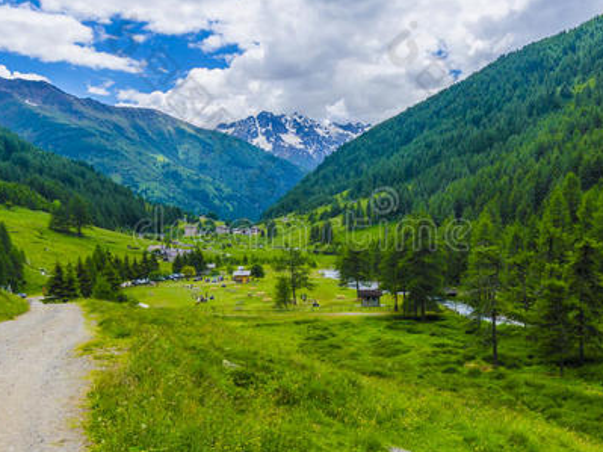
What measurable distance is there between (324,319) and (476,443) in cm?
6580

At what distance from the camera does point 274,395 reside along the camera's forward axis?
1604cm

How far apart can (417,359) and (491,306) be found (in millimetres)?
13339

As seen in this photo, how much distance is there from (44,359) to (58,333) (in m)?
8.42

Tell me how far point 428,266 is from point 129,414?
70065 millimetres

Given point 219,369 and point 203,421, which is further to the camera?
point 219,369

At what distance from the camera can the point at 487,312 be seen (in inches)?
2051

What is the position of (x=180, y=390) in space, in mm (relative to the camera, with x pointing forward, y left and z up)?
(13593, 4203, -5767)

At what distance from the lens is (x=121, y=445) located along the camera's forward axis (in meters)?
9.25

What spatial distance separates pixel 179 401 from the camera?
12505 millimetres

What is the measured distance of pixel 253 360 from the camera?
2056 centimetres

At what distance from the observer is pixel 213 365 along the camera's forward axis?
18.4 metres

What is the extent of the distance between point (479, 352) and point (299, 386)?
42.4m

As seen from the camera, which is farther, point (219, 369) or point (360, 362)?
point (360, 362)

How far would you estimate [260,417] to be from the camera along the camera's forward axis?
12.9 metres

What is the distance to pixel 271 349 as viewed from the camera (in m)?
24.8

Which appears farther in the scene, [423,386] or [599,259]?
[599,259]

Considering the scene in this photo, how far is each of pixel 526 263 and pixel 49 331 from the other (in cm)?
7838

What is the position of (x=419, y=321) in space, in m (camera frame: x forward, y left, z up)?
(75.91, -23.50, -18.99)

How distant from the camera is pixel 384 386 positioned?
24.6 m

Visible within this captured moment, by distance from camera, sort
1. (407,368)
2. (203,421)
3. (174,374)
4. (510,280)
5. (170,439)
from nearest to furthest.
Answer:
(170,439) → (203,421) → (174,374) → (407,368) → (510,280)

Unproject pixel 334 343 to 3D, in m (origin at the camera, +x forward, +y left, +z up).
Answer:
(54.66, -4.80, -16.81)

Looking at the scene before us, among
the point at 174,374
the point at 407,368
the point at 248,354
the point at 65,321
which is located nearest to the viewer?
the point at 174,374
